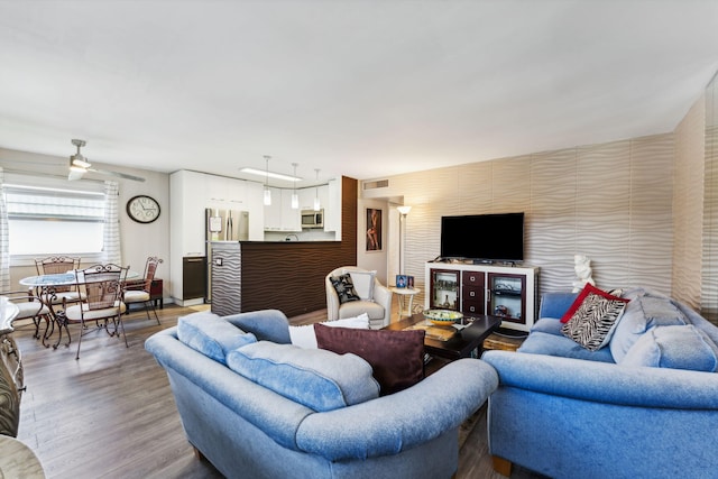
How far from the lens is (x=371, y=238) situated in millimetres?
6711

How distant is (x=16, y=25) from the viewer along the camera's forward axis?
1.75 meters

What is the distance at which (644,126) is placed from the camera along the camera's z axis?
3.37 m

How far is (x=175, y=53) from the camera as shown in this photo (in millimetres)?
2021

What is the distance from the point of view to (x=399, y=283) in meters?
4.39

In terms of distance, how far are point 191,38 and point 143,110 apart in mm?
1508

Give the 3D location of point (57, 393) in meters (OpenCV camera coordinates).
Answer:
(-2.44, 1.25, 2.49)

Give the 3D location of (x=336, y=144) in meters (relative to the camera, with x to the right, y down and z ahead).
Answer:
(-0.30, -1.23, 3.96)

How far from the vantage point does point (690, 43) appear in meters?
1.92

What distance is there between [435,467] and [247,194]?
6.11m

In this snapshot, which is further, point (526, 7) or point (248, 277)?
point (248, 277)

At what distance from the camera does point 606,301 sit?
94.7 inches

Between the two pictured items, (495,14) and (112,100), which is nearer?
(495,14)

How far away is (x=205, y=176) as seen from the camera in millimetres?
5816

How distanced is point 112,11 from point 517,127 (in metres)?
3.52

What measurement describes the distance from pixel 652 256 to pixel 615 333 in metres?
2.30

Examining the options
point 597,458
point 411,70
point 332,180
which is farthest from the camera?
point 332,180

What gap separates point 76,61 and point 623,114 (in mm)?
4674

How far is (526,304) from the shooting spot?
418 centimetres

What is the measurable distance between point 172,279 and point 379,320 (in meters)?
4.35

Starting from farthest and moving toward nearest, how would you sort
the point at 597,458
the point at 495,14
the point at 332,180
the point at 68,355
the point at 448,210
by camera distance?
the point at 332,180 → the point at 448,210 → the point at 68,355 → the point at 495,14 → the point at 597,458

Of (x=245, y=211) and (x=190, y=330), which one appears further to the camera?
(x=245, y=211)

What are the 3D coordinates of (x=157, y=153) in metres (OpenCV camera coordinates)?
(-2.93, -1.26, 4.47)
